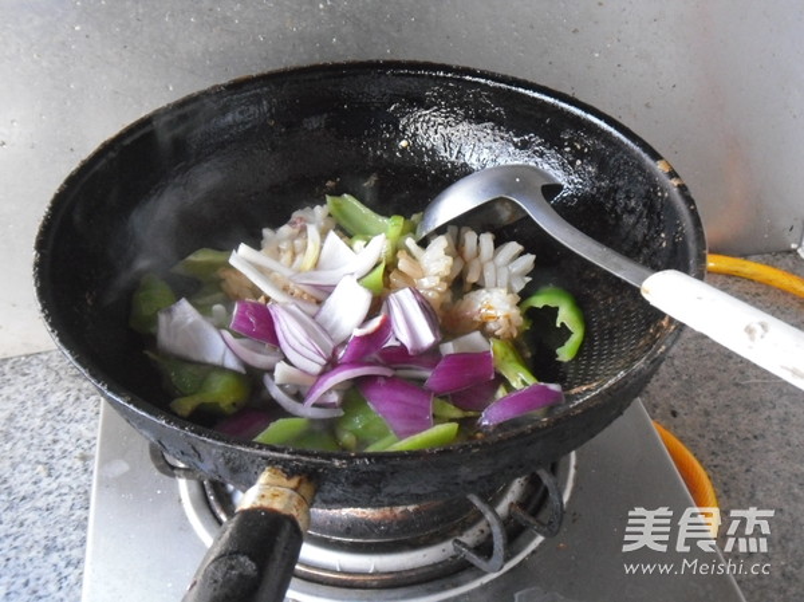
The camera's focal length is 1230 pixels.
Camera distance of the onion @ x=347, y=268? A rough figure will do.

It's about 63 cm away.

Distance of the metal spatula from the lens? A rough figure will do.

51 cm, roughly.

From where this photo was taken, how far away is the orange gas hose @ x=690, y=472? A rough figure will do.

It's roughly 66 cm from the lens.

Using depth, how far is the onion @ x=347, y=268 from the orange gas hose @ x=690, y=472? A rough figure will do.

21 cm

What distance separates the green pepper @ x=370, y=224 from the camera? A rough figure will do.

That's 66 cm.

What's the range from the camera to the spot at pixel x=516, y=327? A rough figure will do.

Roughly 61 cm from the viewpoint.

